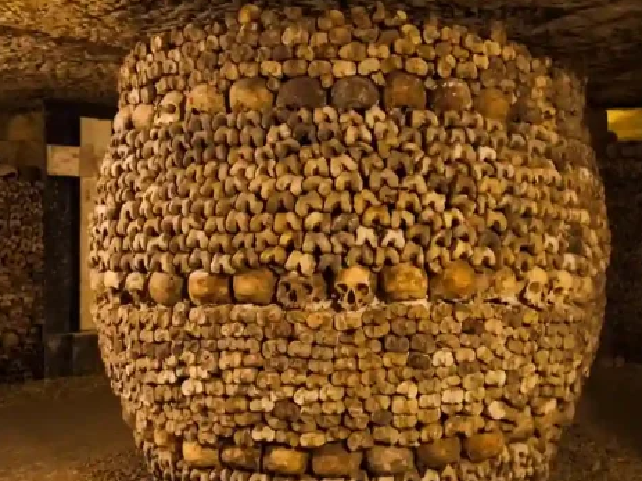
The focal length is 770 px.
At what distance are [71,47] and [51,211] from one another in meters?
2.33

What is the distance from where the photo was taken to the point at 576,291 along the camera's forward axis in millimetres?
2695

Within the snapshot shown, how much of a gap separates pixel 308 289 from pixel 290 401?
357 mm

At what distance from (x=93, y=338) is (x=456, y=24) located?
405 cm

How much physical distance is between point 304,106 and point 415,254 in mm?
598

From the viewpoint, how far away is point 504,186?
2526mm

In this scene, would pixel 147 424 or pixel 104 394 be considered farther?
pixel 104 394

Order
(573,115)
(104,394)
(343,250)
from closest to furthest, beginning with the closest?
(343,250) → (573,115) → (104,394)

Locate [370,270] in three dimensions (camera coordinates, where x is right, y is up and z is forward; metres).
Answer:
(0.16, -0.10, 2.43)

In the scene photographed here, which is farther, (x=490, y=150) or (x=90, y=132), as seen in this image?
(x=90, y=132)

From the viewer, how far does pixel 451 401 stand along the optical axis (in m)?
2.43

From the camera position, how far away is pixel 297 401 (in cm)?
244

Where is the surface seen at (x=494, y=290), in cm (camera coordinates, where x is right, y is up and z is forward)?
(58, -17, 250)

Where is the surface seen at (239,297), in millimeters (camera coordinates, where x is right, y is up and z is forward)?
(-249, -180, 2504)

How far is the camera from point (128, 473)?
3.44 m

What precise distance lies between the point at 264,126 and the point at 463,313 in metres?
0.88

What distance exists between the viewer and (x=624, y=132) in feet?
18.8

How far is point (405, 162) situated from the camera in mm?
2449

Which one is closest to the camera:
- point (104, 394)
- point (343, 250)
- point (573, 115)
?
point (343, 250)

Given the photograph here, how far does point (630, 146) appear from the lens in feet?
15.4

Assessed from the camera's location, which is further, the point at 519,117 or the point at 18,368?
the point at 18,368

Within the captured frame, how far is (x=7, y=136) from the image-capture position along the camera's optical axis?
5.94 meters

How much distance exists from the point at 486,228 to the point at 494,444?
0.72 meters
